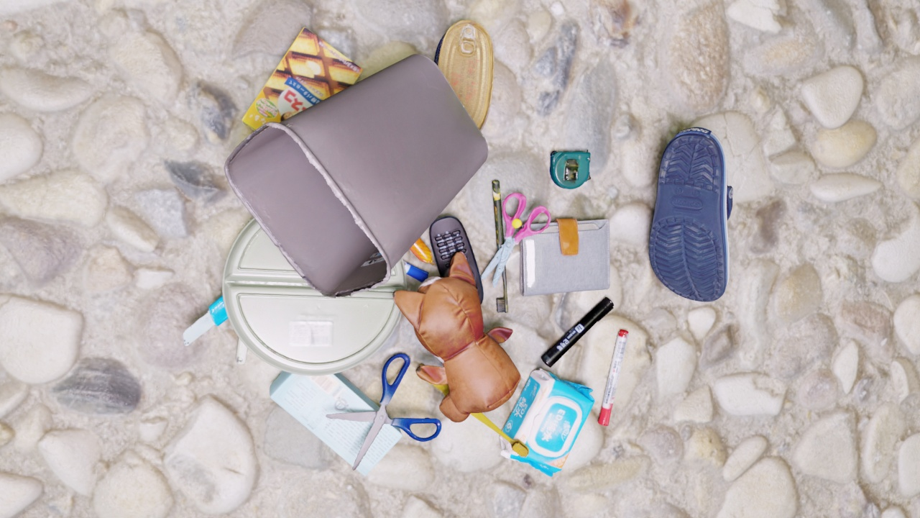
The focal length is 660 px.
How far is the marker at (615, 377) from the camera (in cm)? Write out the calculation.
Edge pixels: (624, 329), (602, 425)
Physical size across the view ~ 14.6 cm
Size in the image = sqrt((624 - 602)**2 + (425 - 329)**2) = 98 px
Depth = focal length * physical size / size in the image = 660 * 14.6 / 98 = 98.3 cm
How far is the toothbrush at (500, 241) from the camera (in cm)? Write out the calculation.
Edge pixels: (497, 179), (502, 312)
Physical size across the view ~ 18.4 cm
Size in the image = sqrt((502 - 497)**2 + (312 - 179)**2) = 133 px
Depth = focal length * physical size / size in the image = 660 * 18.4 / 133 = 91.3 cm
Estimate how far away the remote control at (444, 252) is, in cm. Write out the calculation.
Edge pixels: (452, 216), (479, 301)
Physical size across the view ~ 12.1 cm
Size in the image = sqrt((479 - 452)**2 + (301 - 216)**2) = 89 px
Depth = focal length * physical size / size in the image = 660 * 12.1 / 89 = 89.7 cm
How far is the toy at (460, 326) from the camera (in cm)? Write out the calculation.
Edge pixels: (422, 285), (497, 408)
Physical size across the view ~ 18.8 cm
Size in the image = sqrt((497 - 422)**2 + (408 - 285)**2) = 144 px
Depth = focal length * physical size / size in the image = 660 * 18.8 / 144 = 86.2 cm
